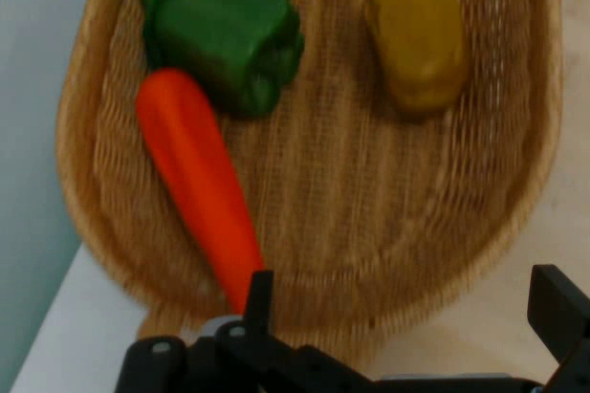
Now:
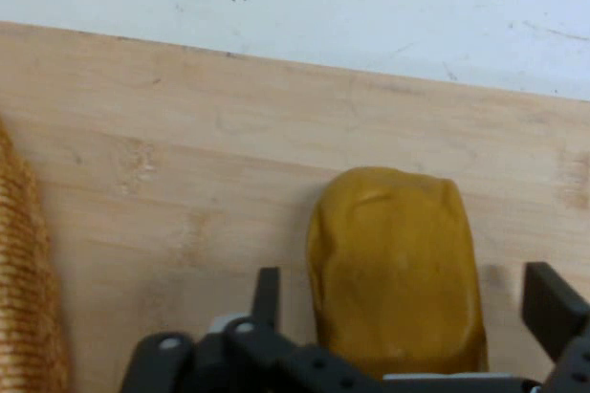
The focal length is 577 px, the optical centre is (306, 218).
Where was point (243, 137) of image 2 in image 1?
out of view
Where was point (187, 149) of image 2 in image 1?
out of view
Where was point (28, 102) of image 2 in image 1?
out of view
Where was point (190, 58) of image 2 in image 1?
out of view
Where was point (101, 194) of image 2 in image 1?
out of view
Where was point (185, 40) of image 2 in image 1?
out of view
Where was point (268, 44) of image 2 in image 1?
out of view
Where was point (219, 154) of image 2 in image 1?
out of view
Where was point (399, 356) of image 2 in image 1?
out of view
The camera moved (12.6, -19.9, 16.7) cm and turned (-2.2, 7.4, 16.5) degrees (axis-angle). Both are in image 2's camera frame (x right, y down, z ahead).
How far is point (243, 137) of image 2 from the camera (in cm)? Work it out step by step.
Match in image 1: out of view, so can't triangulate
Estimated depth ~ 24.1 cm
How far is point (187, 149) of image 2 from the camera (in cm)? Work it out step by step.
Match in image 1: out of view, so can't triangulate
Estimated depth ~ 24.1 cm
